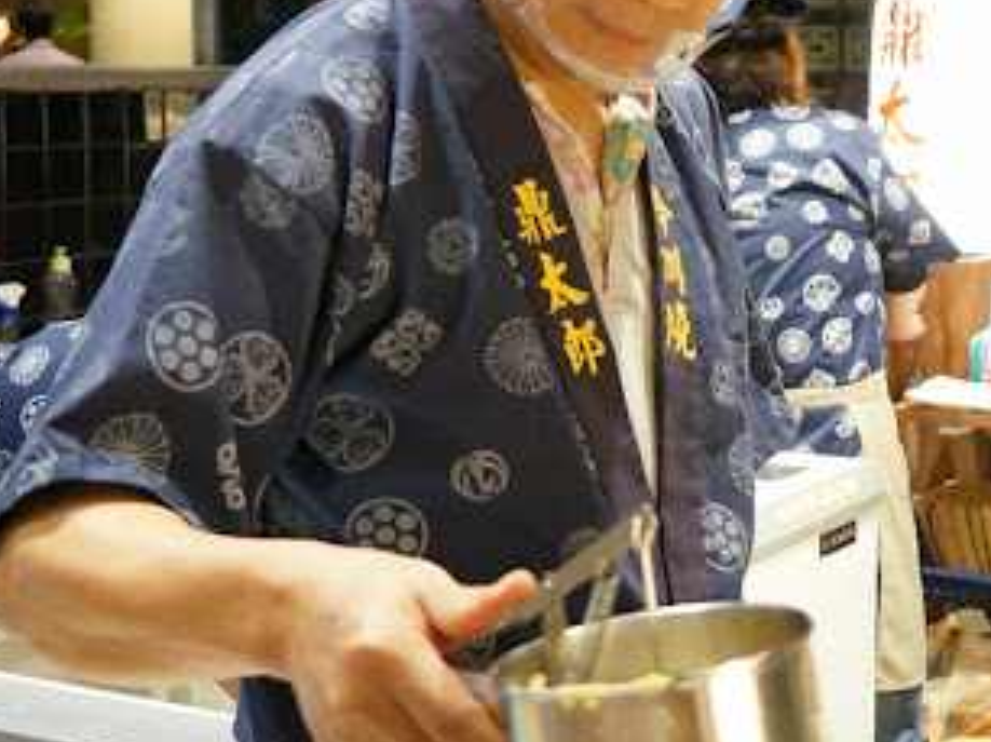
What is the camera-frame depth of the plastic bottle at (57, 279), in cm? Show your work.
Edge pixels: (57, 246), (62, 321)
Physical span across the line of sight ≈ 16.4 cm
Apparent span = √((62 - 57)² + (321 - 246)²) = 75 px
Focal length ≈ 2010 px
Distance from the camera = focal length · physical span / apparent span = 2010 · 16.4 / 75 = 439.5 cm
